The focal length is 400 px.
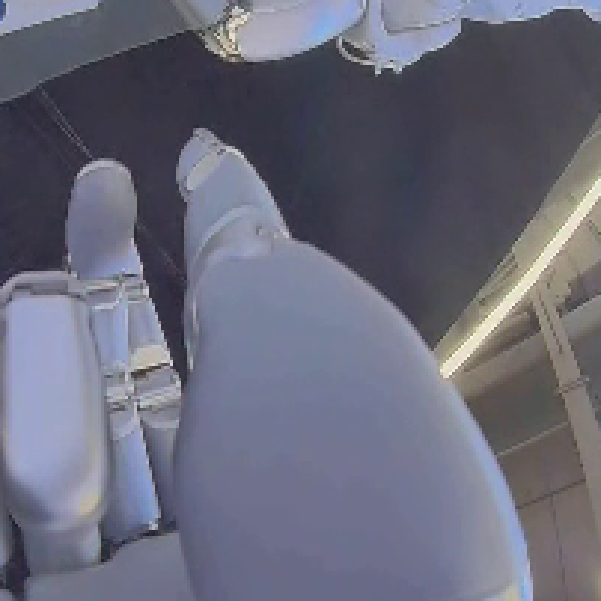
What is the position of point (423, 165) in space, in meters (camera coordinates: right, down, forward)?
(0.339, -0.288, 1.046)

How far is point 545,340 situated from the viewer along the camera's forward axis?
2221 millimetres

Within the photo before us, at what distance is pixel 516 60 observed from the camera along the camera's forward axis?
91.7 cm

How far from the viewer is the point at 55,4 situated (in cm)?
25.0

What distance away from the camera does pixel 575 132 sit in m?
1.013

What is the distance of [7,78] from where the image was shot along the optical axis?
25.9 cm

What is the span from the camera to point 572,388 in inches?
75.93

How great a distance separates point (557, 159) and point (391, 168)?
53.5 cm

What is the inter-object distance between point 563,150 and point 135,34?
46.01 inches

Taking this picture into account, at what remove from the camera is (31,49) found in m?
0.263

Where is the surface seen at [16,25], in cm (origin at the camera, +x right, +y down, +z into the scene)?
(-20.8, -16.9, 22.3)

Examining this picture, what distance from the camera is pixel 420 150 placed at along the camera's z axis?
1.025 metres

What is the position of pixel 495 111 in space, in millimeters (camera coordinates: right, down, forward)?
(538, -399, 986)

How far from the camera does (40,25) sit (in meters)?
0.252
